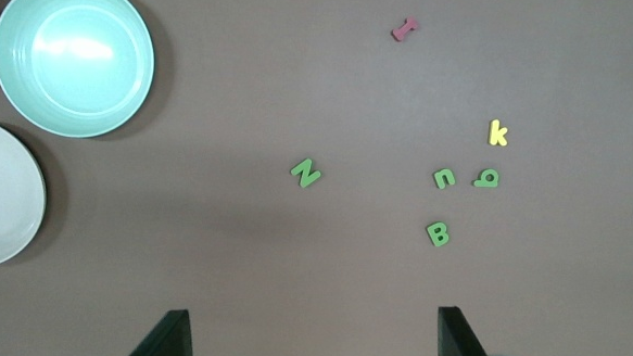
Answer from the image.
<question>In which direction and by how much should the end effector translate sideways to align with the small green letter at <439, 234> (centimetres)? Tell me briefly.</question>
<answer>Should be 14.5 cm to the right.</answer>
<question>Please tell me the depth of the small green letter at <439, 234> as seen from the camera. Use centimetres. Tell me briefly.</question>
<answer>57.2 cm.</answer>
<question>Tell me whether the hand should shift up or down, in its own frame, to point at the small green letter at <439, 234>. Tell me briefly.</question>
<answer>Shift down.</answer>
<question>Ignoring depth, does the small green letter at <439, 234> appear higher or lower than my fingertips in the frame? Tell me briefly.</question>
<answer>The small green letter at <439, 234> is higher in the frame.</answer>
